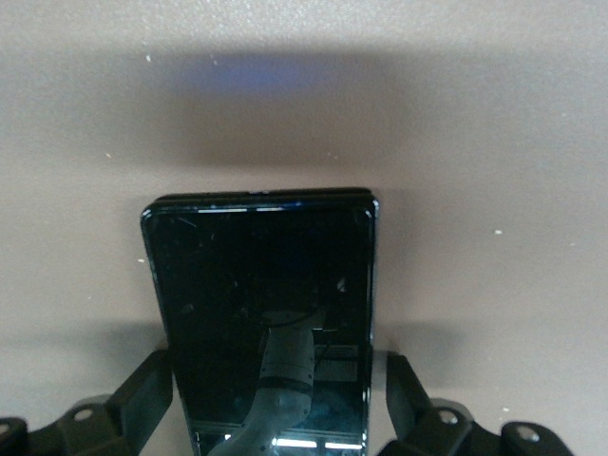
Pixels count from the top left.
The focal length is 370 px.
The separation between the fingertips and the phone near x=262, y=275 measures 7 cm.
